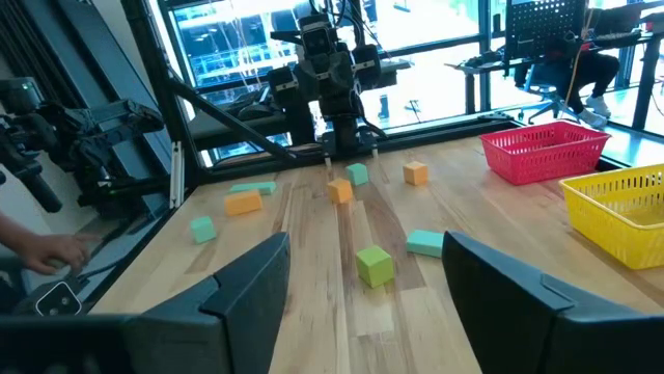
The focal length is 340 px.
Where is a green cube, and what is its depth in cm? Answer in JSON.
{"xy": [374, 264], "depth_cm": 35.5}
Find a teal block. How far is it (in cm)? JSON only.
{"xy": [424, 242], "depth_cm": 39.9}
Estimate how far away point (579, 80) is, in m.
2.700
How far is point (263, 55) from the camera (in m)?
3.341
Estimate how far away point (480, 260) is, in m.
0.082
